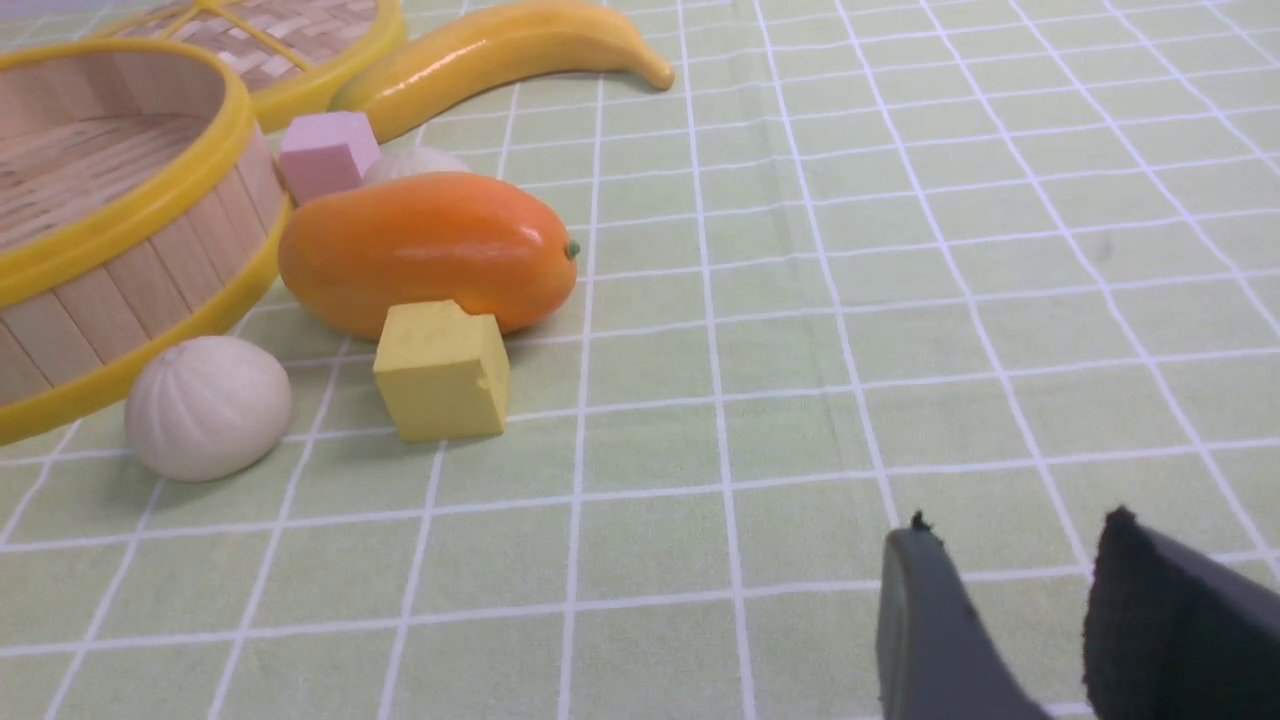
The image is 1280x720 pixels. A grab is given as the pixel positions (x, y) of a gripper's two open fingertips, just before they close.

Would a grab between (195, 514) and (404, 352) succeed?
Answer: No

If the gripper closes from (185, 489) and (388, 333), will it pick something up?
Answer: No

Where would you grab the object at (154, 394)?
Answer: [[106, 513], [327, 355]]

